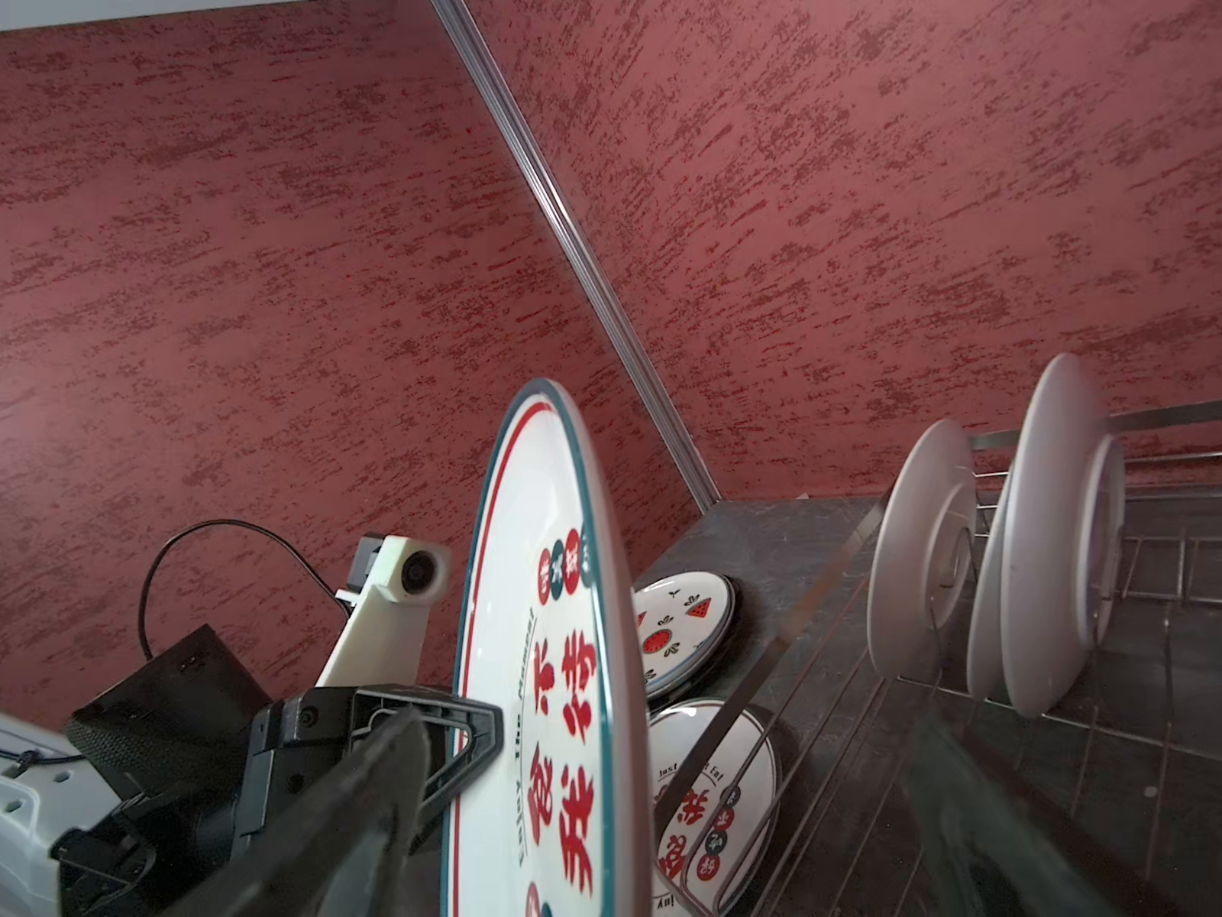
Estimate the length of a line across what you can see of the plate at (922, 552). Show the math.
Real size ~ 16.7 cm
Edges: (901, 675), (946, 420)
Size in pixels = sqrt((946 - 901)**2 + (675 - 420)**2) = 259 px
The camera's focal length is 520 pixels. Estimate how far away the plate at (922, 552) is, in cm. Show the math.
Depth = focal length * real size / size in pixels = 520 * 16.7 / 259 = 33.5 cm
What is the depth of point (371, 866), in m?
0.083
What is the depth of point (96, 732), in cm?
24.0
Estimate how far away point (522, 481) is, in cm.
19.4
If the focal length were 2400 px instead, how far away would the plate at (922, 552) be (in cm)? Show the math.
Depth = focal length * real size / size in pixels = 2400 * 16.7 / 259 = 154.7 cm
